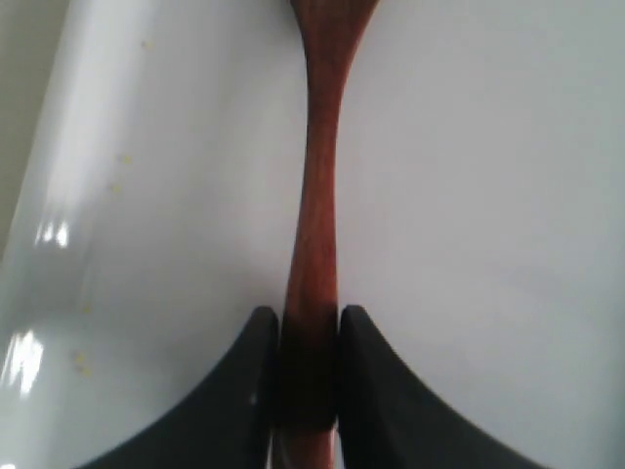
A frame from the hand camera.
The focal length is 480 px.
<question>When adding a border on one side to centre the tray @ [489, 195], which side is left without a border, left or right?</question>
<answer>left</answer>
<question>Is it false that the tray @ [489, 195] sits left of the photo's centre?</question>
<answer>yes</answer>
